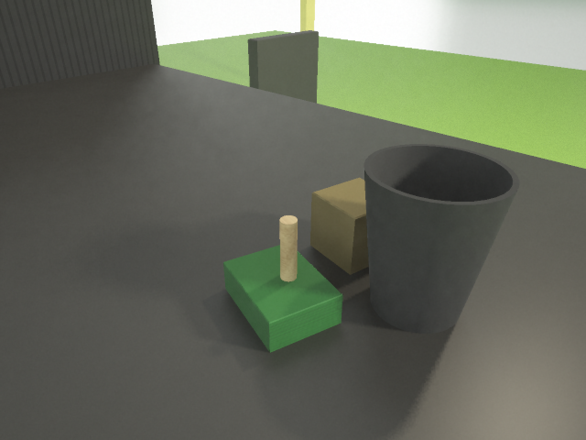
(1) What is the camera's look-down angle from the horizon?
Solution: 30 degrees.
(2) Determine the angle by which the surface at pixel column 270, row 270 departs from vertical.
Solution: 90 degrees.
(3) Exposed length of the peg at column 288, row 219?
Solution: 3.8 centimeters.
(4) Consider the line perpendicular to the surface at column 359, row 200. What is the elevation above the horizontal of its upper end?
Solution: 90 degrees.
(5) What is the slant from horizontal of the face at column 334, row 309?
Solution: 90 degrees.
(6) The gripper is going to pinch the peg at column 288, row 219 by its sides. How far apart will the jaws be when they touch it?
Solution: 1.0 centimeters.
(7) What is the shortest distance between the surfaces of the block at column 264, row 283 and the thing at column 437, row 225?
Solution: 2.1 centimeters.
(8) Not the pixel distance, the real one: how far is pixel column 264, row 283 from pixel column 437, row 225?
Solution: 10.2 centimeters.
